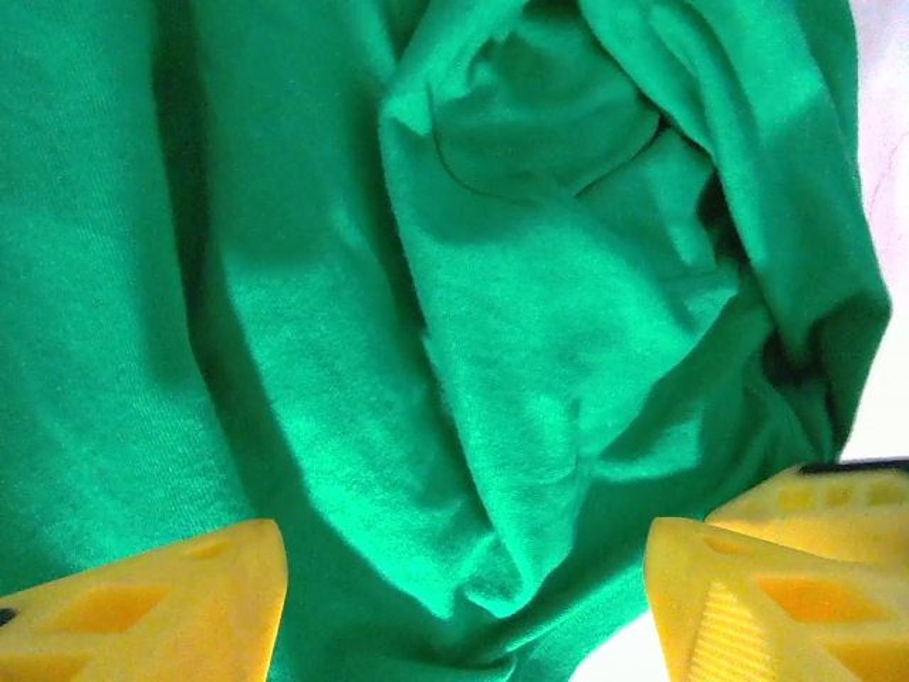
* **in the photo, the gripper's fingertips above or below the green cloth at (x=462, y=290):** Below
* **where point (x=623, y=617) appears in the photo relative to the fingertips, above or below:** Below
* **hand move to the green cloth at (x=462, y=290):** Left 0 mm, up 25 mm, forward 56 mm
